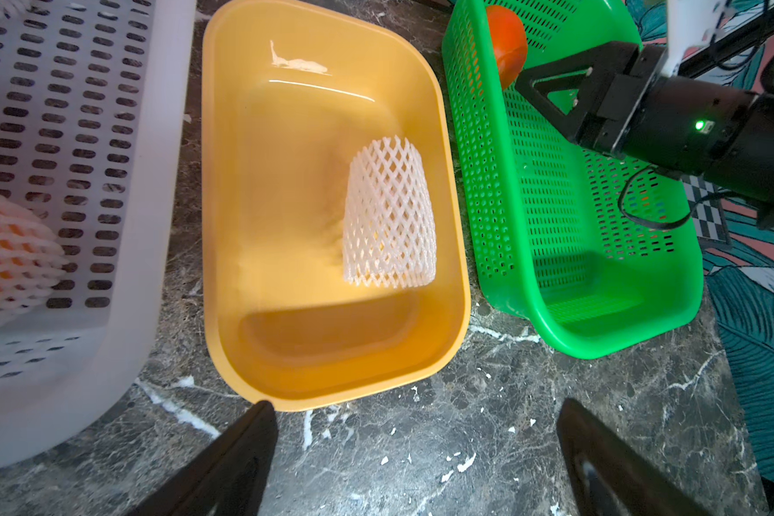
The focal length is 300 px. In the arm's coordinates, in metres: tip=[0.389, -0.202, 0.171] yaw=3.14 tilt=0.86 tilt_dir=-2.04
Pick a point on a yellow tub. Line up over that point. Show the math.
Yellow tub: at (317, 83)
Spot straight below the gripper: (336, 376)
Offset right in the picture ~ -0.023 m
Offset up in the picture ~ 0.221 m
Picture right, in the arm's axes = (cos(yaw), sin(yaw)) = (cos(3.14), sin(3.14)) = (-1.000, 0.002)
Picture up, in the arm's axes = (-sin(yaw), cos(yaw)) = (-0.002, -1.000)
Move = offset right * picture right + offset up * picture up = -0.023 * (-1.000, 0.002) + 0.221 * (-0.002, -1.000) = (0.023, -0.221) m
Goal = tip + move = (0.389, -0.202) + (0.023, -0.221) = (0.412, -0.423) m
Length of the move = sqrt(0.023**2 + (-0.221)**2) = 0.222 m
Already lined up (within 0.02 m)? 0.222 >= 0.02, so no
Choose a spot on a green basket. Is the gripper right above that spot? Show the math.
Green basket: at (604, 281)
Spot straight below the gripper: (336, 376)
Offset right in the picture ~ 0.337 m
Offset up in the picture ~ 0.083 m
Picture right, in the arm's axes = (cos(yaw), sin(yaw)) = (cos(3.14), sin(3.14)) = (-1.000, 0.002)
Picture up, in the arm's axes = (-sin(yaw), cos(yaw)) = (-0.002, -1.000)
Move = offset right * picture right + offset up * picture up = 0.337 * (-1.000, 0.002) + 0.083 * (-0.002, -1.000) = (-0.337, -0.082) m
Goal = tip + move = (0.389, -0.202) + (-0.337, -0.082) = (0.052, -0.284) m
Length of the move = sqrt((-0.337)**2 + (-0.082)**2) = 0.347 m
Lined up (within 0.02 m)? 0.347 >= 0.02, so no
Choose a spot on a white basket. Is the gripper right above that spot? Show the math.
White basket: at (93, 55)
Spot straight below the gripper: (336, 376)
Offset right in the picture ~ -0.167 m
Offset up in the picture ~ 0.197 m
Picture right, in the arm's axes = (cos(yaw), sin(yaw)) = (cos(3.14), sin(3.14)) = (-1.000, 0.002)
Picture up, in the arm's axes = (-sin(yaw), cos(yaw)) = (-0.002, -1.000)
Move = offset right * picture right + offset up * picture up = -0.167 * (-1.000, 0.002) + 0.197 * (-0.002, -1.000) = (0.167, -0.197) m
Goal = tip + move = (0.389, -0.202) + (0.167, -0.197) = (0.556, -0.399) m
Length of the move = sqrt(0.167**2 + (-0.197)**2) = 0.258 m
Lined up (within 0.02 m)? 0.258 >= 0.02, so no
